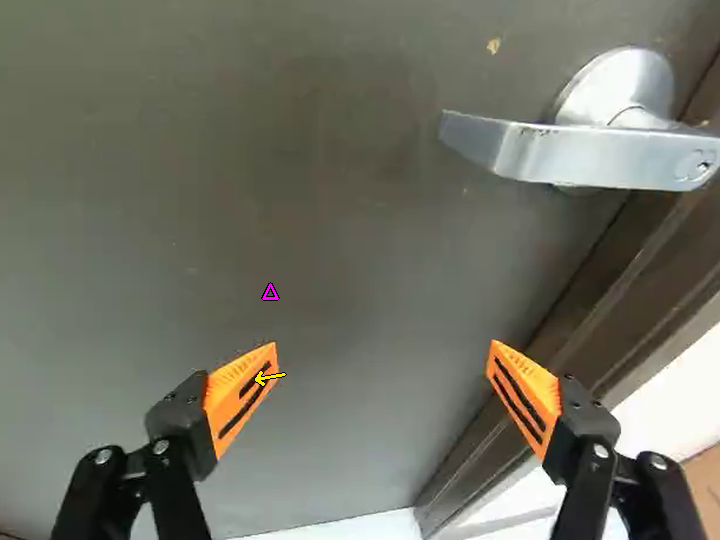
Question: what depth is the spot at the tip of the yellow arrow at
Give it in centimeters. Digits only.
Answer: 15.8

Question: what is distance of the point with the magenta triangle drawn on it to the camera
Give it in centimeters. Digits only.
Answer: 22.9

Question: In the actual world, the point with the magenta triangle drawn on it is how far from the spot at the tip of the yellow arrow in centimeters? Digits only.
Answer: 8.5

